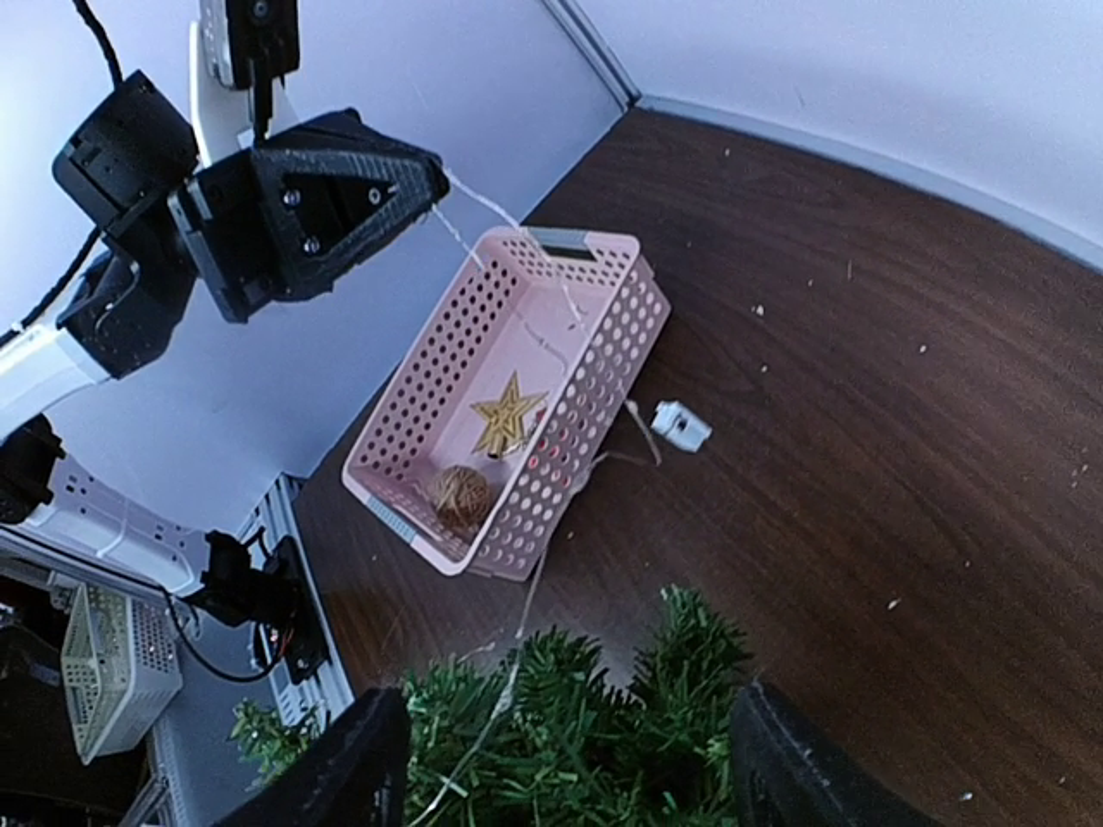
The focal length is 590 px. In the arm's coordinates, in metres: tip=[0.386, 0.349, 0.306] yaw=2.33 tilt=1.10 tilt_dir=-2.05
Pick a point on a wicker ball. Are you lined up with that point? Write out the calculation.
Wicker ball: at (461, 498)
Going straight down, the gripper lands at: (824, 720)
Offset right in the picture ≈ -0.258 m
Offset up in the picture ≈ 0.203 m
Picture right, in the arm's axes = (cos(yaw), sin(yaw)) = (cos(2.33), sin(2.33)) = (-0.688, 0.725)
Picture up, in the arm's axes = (-sin(yaw), cos(yaw)) = (-0.725, -0.688)
Move = offset right · picture right + offset up · picture up = -0.258 · (-0.688, 0.725) + 0.203 · (-0.725, -0.688) = (0.030, -0.327) m
New position = tip + move = (0.386, 0.349) + (0.030, -0.327) = (0.416, 0.022) m
Distance to move = √(0.030² + (-0.327)²) = 0.328 m
Lined up (within 0.02 m)? 0.328 ≥ 0.02, so no
